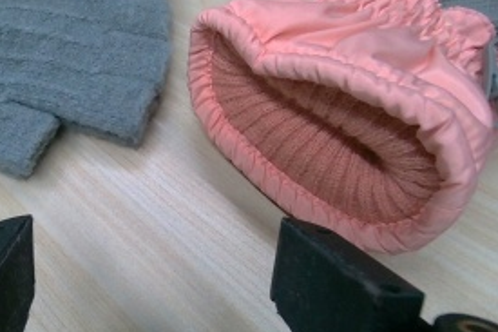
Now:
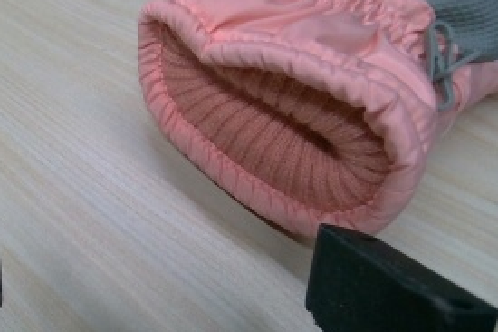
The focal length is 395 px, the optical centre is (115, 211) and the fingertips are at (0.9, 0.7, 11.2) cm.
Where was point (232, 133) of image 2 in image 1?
[279, 141]
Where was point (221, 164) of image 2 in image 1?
[265, 170]
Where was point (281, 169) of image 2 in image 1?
[326, 179]
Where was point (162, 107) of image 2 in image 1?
[208, 112]
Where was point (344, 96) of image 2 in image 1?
[398, 113]
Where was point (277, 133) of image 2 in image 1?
[325, 143]
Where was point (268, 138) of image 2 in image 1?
[315, 148]
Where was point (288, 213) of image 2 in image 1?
[331, 221]
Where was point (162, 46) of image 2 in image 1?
[213, 53]
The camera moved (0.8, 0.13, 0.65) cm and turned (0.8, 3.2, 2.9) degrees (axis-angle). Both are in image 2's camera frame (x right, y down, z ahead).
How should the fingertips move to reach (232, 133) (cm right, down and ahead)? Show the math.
Match in image 1: (279, 141)
Lens distortion: small
Without the rotation = (279, 141) rotated by (-0.8, -3.2, -2.9) degrees = (250, 141)
Shift in x = 250 - 232 = 18 px
Pixels from centre = 250 - 115 = 135 px
Depth = (focal length · move right - pixels from centre · move ahead) / shift = (395 · 0.8 - 135 · 0.65) / 18 = (316 - 87.75) / 18 = 228.25 / 18 = 12.7 cm
Right of the camera = (x - centre x) · depth / focal length = (232 - 115) · 12.7 / 395 = 3.8 cm
Down from the camera = (y - centre y) · depth / focal length = (133 - 211) · 12.7 / 395 = -2.5 cm
From the fingertips = (right, down, depth) - fingertips = (3.8, -2.5, 12.7) - (0.9, 0.7, 11.2) = (2.9, -3.2, 1.5) cm
Between the fingers? no
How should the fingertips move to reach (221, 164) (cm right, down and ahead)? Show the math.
Match in image 1: (265, 170)
Lens distortion: small
Without the rotation = (265, 170) rotated by (-0.8, -3.2, -2.9) degrees = (238, 169)
Shift in x = 238 - 221 = 17 px
Pixels from centre = 238 - 115 = 123 px
Depth = (focal length · move right - pixels from centre · move ahead) / shift = (395 · 0.8 - 123 · 0.65) / 17 = (316 - 79.95) / 17 = 236.05 / 17 = 13.9 cm
Right of the camera = (x - centre x) · depth / focal length = (221 - 115) · 13.9 / 395 = 3.7 cm
Down from the camera = (y - centre y) · depth / focal length = (164 - 211) · 13.9 / 395 = -1.7 cm
From the fingertips = (right, down, depth) - fingertips = (3.7, -1.7, 13.9) - (0.9, 0.7, 11.2) = (2.8, -2.4, 2.7) cm
Between the fingers? no
